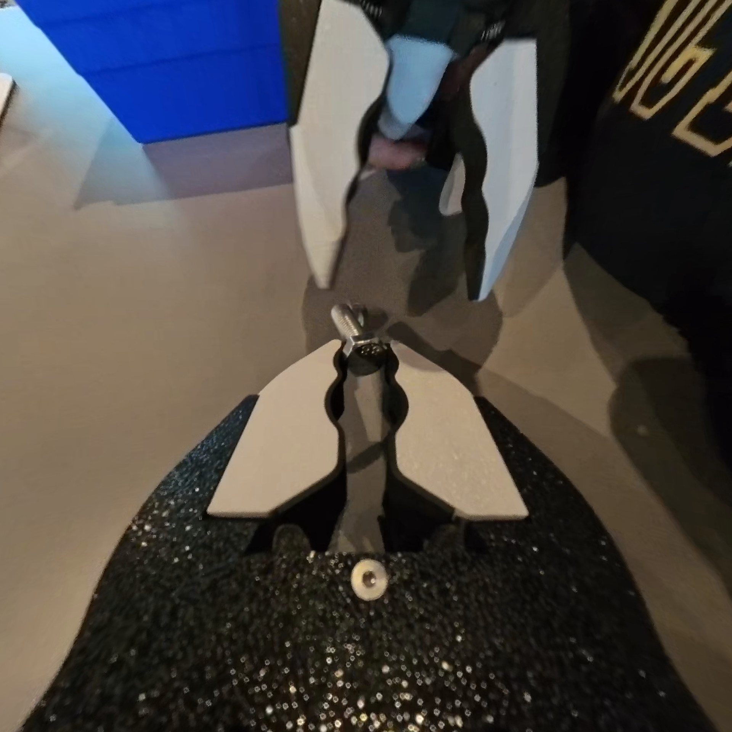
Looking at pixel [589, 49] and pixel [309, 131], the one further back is pixel [589, 49].
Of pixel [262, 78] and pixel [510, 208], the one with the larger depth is pixel [262, 78].
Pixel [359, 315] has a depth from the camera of 17.8 cm.
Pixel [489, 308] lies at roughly 17.5 cm from the camera.
